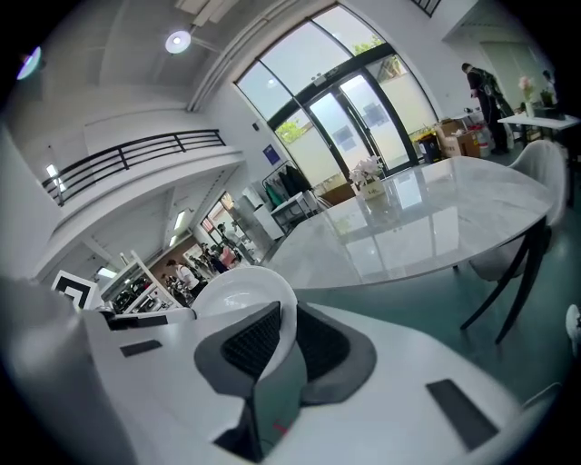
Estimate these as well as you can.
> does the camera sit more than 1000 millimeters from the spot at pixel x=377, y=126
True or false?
true
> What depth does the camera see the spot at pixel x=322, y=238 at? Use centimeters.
Depth: 60.4 centimeters.
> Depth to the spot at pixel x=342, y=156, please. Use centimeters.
Looks like 282.2 centimeters.
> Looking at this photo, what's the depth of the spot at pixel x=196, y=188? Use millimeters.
Approximately 3398 millimeters.
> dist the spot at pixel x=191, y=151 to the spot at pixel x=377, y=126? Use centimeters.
Best guess: 390.2 centimeters.
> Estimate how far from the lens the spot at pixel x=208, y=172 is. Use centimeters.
Its depth is about 252.3 centimeters.
